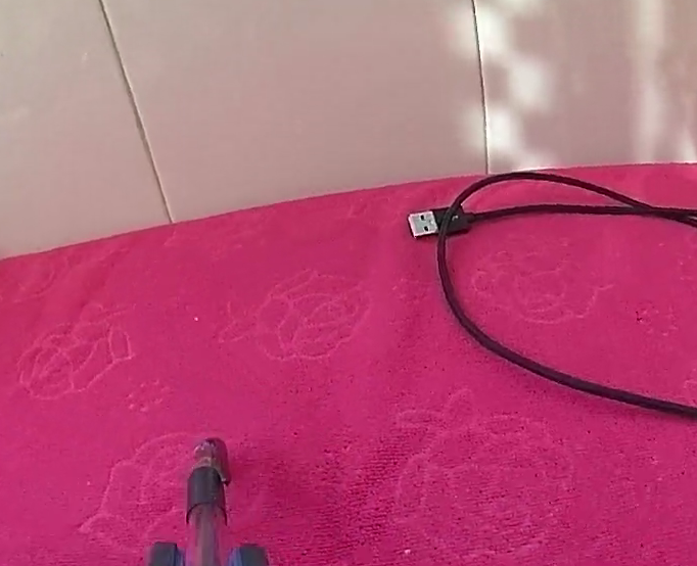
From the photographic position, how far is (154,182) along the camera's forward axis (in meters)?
0.36

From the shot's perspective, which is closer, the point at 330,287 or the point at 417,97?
the point at 330,287

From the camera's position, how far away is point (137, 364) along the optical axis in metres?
0.26

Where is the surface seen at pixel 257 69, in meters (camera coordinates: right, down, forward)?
(-0.045, -0.119, 0.336)

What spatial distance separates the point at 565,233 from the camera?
31.2cm

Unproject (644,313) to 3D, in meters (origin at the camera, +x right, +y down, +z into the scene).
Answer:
(0.129, 0.007, 0.254)

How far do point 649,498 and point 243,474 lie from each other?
0.14 metres

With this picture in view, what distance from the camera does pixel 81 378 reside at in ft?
0.85

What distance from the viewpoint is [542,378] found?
8.96 inches

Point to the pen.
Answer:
[211, 564]

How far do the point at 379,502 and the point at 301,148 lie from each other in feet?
0.75

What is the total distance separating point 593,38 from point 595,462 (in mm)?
259

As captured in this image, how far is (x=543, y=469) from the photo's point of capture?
194 millimetres

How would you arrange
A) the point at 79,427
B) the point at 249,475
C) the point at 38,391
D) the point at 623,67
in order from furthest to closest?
the point at 623,67 → the point at 38,391 → the point at 79,427 → the point at 249,475

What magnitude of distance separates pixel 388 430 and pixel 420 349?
45 mm

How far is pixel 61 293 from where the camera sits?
0.32m

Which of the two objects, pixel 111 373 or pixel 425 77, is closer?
pixel 111 373

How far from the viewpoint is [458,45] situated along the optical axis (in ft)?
1.11
